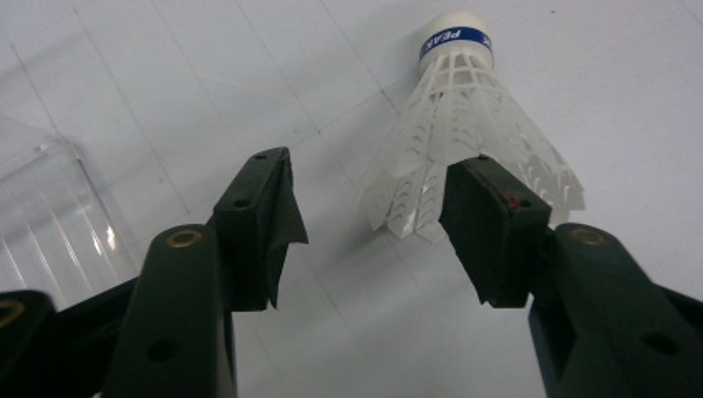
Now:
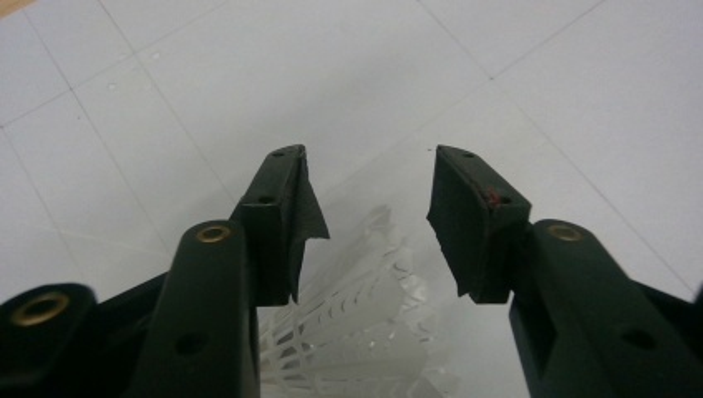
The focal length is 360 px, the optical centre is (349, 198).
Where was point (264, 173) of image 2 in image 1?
on the gripper
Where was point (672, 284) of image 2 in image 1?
out of view
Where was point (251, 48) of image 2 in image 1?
out of view
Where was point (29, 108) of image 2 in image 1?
out of view
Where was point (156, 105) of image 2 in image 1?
out of view
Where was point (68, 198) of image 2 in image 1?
[200, 44]
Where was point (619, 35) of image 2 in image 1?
out of view
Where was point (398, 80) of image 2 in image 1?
out of view
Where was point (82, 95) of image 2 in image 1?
out of view
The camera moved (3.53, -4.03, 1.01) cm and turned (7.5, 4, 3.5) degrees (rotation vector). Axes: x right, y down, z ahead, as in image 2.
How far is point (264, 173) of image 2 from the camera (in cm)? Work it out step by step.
Same point in image 1: it moves with the camera, so can't triangulate
Depth by eye ≈ 9.2 cm
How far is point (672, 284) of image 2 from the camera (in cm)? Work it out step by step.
Same point in image 1: out of view, so can't triangulate
Depth by eye ≈ 13.8 cm
